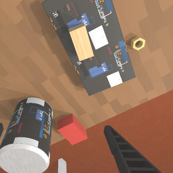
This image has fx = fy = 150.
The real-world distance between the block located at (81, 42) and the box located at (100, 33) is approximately 3.4 centimetres.
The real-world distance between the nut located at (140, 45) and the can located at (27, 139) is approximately 21.0 centimetres.
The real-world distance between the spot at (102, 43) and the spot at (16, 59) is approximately 13.6 centimetres.
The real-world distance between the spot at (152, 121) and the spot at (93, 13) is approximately 162.2 centimetres.
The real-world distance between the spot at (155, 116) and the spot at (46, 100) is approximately 152.3 centimetres.
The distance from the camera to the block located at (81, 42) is 18.4 centimetres.
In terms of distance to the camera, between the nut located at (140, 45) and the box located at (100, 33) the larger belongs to the nut.
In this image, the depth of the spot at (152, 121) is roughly 163.0 centimetres.
